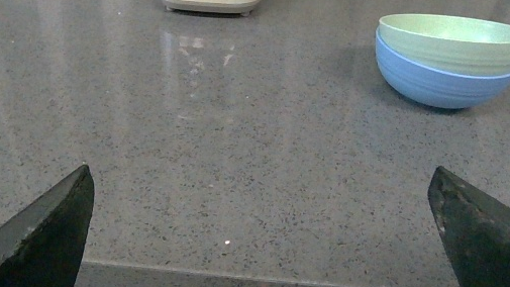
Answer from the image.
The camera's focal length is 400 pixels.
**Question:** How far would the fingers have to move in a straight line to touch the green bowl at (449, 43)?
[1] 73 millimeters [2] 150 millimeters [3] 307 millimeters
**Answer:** 3

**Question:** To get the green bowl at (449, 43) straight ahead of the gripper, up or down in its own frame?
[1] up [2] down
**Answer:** 2

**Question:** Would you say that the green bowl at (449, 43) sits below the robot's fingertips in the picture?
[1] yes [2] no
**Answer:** 2

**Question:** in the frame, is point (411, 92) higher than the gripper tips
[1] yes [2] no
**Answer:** 1

